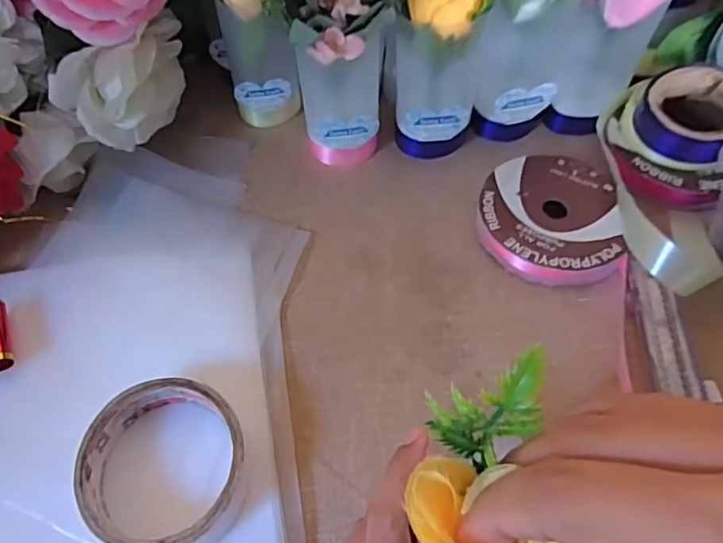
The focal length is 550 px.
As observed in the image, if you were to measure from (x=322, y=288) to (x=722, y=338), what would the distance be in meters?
0.234

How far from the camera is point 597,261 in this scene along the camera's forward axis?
36.0cm

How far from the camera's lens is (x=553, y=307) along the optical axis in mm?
364

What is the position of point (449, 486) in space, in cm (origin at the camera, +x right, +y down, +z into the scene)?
(2.5, 6.3, 17.1)

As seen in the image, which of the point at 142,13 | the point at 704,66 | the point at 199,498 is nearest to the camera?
the point at 199,498

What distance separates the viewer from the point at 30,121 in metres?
0.362

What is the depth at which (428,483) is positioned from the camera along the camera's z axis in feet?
0.562

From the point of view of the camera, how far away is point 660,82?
394 mm

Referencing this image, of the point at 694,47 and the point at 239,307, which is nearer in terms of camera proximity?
the point at 239,307

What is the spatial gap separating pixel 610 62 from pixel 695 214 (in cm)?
12.0

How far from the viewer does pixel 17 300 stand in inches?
13.24

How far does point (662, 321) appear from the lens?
13.99 inches

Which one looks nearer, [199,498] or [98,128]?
[199,498]

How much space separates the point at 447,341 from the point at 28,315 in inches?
10.42

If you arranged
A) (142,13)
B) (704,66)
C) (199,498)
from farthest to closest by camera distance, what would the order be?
(704,66), (142,13), (199,498)

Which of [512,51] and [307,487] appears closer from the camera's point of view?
[307,487]

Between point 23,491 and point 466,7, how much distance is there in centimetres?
37.1

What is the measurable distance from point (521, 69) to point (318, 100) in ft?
0.491

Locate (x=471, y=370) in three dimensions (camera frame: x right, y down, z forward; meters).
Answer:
(0.062, 0.057, 0.337)

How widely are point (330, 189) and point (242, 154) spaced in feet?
0.265

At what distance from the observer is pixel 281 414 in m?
0.310

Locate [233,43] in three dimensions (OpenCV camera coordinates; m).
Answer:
(-0.096, -0.170, 0.396)

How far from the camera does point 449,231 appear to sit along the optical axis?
390mm
